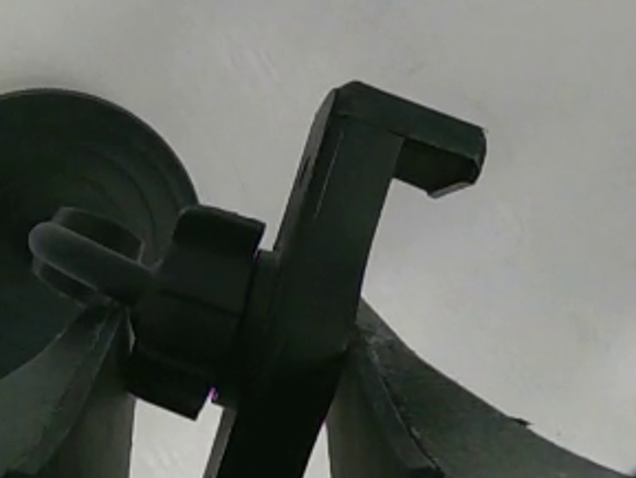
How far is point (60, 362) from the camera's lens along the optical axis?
10.6 centimetres

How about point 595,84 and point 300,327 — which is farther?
point 595,84

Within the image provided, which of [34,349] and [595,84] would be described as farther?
[595,84]

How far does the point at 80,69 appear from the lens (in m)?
0.319

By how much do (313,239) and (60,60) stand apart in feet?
0.725

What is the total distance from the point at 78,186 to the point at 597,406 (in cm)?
27.4

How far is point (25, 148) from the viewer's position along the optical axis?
0.300 m

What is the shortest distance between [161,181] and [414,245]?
0.400ft

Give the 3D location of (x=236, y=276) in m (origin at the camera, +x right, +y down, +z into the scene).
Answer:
(-0.013, 0.006, 0.133)

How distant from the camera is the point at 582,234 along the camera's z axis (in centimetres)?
42.6

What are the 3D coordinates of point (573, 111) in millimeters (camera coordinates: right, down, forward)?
(121, -61, 421)

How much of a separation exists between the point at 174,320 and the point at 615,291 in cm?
34.9

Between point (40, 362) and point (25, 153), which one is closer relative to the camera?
point (40, 362)

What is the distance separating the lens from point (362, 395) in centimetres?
10.2

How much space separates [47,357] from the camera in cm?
10.7

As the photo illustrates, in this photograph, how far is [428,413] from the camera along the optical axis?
0.305ft

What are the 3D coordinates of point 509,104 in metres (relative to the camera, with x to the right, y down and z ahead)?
(0.087, -0.062, 0.405)

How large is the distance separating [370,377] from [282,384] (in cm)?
2.6

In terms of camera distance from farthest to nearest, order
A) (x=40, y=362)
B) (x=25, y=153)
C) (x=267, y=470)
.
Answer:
(x=25, y=153) > (x=267, y=470) > (x=40, y=362)

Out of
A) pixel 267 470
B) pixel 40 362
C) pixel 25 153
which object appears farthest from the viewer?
pixel 25 153

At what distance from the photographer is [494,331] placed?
0.406 m

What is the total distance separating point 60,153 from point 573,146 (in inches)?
9.62

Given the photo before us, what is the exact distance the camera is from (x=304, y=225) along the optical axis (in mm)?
128
